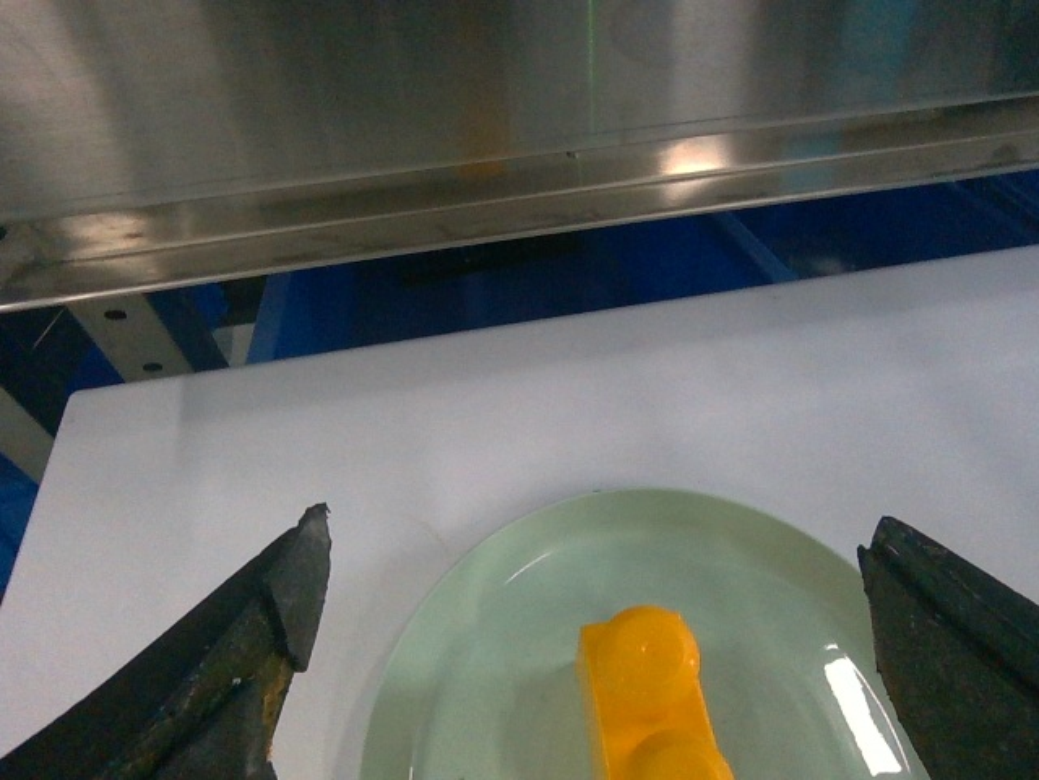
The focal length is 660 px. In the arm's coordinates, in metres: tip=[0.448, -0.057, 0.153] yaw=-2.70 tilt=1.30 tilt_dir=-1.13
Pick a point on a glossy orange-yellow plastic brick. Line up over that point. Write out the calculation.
Glossy orange-yellow plastic brick: pixel (646, 719)
Where the gripper would land: (585, 726)
Error right in the image ≈ 0.016 m
Error up in the image ≈ 0.000 m
Image right, in the arm's axes = (cos(yaw), sin(yaw)) = (cos(-2.70), sin(-2.70)) = (-0.904, -0.427)
Image up, in the arm's axes = (-sin(yaw), cos(yaw)) = (0.427, -0.904)
Move = error right × image right + error up × image up = 0.016 × (-0.904, -0.427) + 0.000 × (0.427, -0.904) = (-0.014, -0.007) m
Target = tip + move = (0.448, -0.057) + (-0.014, -0.007) = (0.434, -0.064) m
Length of the move = √((-0.014)² + (-0.007)²) = 0.016 m
Lined up already (within 0.02 m)? 0.016 < 0.02, so yes
